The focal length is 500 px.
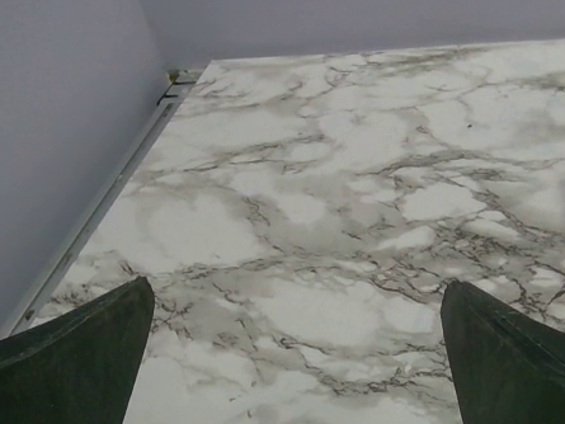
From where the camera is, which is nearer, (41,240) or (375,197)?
(375,197)

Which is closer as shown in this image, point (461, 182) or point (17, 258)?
point (461, 182)

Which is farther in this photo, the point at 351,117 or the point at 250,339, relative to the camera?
the point at 351,117

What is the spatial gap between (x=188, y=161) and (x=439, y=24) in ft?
1.015

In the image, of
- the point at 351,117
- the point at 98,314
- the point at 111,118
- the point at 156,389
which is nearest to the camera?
the point at 98,314

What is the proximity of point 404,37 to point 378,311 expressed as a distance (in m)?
0.369

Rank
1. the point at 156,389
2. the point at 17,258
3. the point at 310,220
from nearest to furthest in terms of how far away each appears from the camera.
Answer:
the point at 156,389
the point at 310,220
the point at 17,258

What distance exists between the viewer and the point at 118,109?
53.7 cm

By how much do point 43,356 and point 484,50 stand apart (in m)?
0.528

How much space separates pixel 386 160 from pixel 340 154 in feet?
0.131

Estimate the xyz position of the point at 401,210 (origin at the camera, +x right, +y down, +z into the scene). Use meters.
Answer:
(0.087, -0.001, 0.356)

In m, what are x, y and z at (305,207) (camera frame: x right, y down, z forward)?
(0.018, -0.003, 0.378)

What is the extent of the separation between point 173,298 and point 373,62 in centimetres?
34.0

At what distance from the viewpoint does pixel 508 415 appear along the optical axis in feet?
0.311

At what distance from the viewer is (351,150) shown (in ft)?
1.380

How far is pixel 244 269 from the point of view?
34.2cm

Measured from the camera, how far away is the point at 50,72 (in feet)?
1.463

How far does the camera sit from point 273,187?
40.4 centimetres

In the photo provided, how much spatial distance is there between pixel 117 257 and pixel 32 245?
91mm

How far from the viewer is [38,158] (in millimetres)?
428

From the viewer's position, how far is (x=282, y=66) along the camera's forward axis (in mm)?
562

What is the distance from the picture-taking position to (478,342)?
4.44 inches

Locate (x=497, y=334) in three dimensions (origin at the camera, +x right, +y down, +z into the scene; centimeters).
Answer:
(4.5, 2.6, 10.0)
